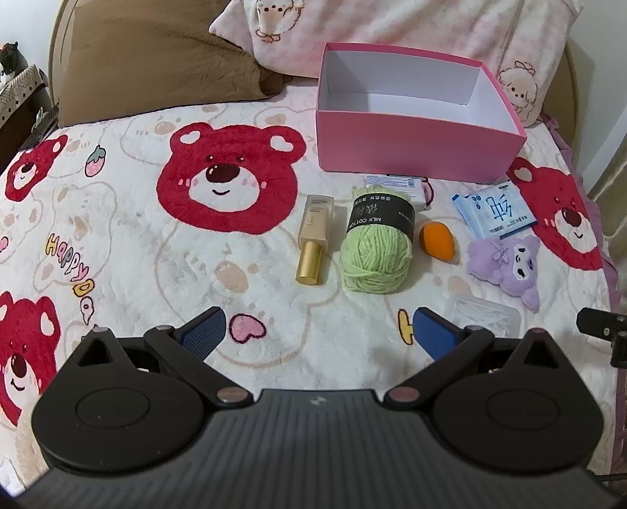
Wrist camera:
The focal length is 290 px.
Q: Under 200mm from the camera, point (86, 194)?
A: no
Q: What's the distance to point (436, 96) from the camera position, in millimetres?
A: About 457mm.
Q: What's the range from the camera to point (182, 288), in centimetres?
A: I'd estimate 32.6cm.
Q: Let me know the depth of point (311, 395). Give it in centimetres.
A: The depth is 6.2cm.
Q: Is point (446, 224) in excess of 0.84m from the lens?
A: no
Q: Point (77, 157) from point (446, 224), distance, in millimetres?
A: 726mm or so.
